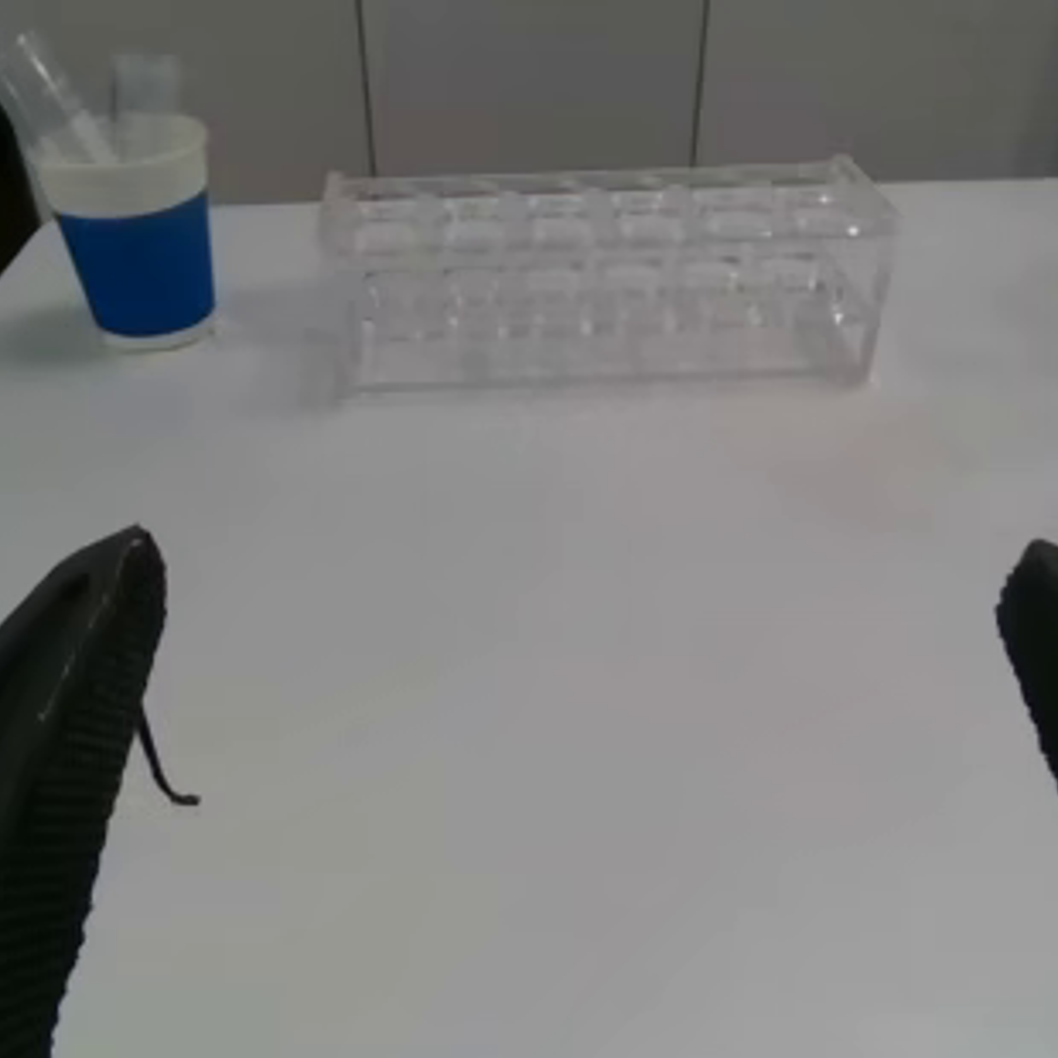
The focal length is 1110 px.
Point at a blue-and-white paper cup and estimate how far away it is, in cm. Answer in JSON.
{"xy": [131, 203], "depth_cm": 47.9}
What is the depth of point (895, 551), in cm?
39.3
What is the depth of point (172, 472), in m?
0.447
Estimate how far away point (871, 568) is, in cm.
38.7
